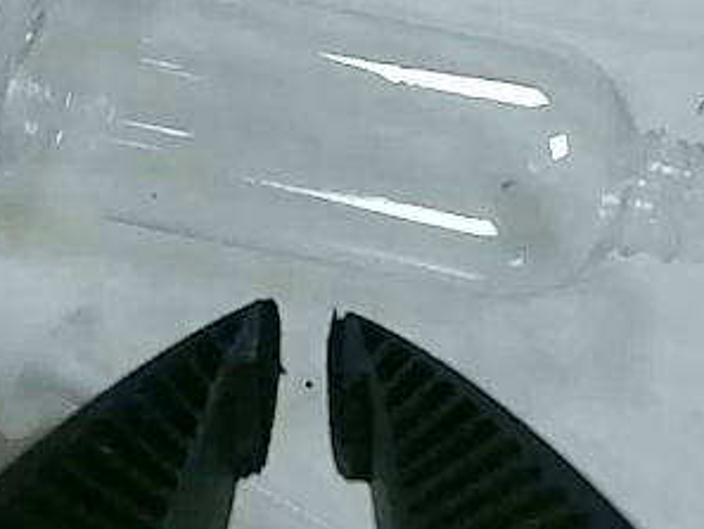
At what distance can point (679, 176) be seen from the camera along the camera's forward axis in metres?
0.20

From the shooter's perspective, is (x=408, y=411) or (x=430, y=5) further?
(x=430, y=5)

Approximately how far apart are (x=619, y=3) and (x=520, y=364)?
3.13 inches

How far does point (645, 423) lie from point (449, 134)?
63 millimetres

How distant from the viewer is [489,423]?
11.6 centimetres

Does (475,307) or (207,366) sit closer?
(207,366)

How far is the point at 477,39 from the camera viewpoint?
0.686 feet

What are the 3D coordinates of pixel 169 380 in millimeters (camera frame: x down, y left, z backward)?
(13, 21, -123)

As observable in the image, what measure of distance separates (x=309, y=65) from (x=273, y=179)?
25 millimetres

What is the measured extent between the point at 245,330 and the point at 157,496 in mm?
35

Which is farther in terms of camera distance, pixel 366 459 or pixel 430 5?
pixel 430 5

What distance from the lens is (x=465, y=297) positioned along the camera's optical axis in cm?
19.2

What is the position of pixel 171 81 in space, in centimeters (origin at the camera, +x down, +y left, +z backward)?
(-3.4, 3.4, -20.0)

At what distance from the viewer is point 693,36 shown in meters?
0.21

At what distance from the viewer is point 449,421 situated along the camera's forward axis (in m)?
0.12

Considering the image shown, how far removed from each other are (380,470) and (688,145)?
118 mm

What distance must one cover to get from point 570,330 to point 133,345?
7.6 cm

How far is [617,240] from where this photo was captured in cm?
19.7

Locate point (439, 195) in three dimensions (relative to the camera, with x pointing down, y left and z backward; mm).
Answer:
(-13, -16, -197)

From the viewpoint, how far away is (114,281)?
18.7 centimetres

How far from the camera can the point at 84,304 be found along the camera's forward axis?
0.591 ft
